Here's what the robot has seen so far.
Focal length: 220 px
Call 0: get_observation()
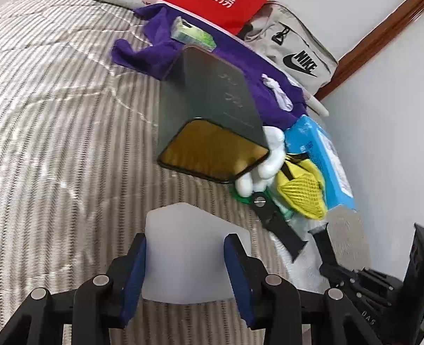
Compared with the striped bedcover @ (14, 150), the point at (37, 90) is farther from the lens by 3.0 cm.
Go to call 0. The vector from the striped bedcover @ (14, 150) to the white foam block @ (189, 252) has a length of 13.9 cm.
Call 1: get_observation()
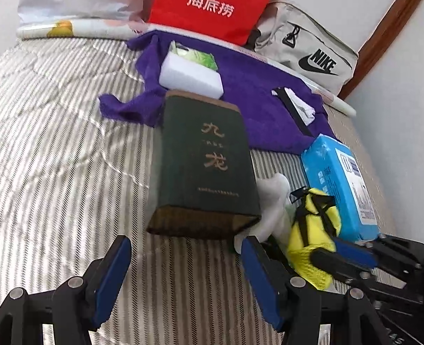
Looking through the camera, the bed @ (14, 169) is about 14.3 cm away.
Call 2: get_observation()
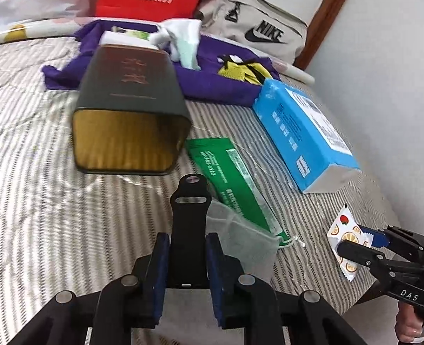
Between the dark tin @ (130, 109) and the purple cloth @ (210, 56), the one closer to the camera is the dark tin.
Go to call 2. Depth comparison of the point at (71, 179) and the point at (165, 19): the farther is the point at (165, 19).
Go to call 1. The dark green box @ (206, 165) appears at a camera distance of 15.4 cm.
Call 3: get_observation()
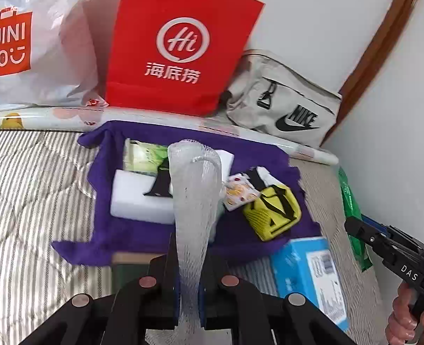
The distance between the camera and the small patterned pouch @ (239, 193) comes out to 32.5 cm.
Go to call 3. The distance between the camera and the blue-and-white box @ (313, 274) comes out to 24.2 cm.
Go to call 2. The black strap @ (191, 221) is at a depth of 12.1 cm.
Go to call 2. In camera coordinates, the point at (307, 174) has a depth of 22.5 cm.
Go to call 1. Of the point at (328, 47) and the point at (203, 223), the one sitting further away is the point at (328, 47).
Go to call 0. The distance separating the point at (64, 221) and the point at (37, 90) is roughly 12.2 cm.
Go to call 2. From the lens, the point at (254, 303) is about 6.2 cm away.
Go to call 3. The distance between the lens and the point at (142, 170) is 27.5 cm.
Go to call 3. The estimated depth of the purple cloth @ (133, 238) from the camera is 22.2 cm.
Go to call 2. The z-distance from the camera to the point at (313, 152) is 21.5 cm.
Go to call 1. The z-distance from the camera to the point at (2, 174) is 13.4 cm.
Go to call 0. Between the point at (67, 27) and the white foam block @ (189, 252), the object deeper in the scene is the point at (67, 27).
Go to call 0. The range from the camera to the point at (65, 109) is 14.3 cm.
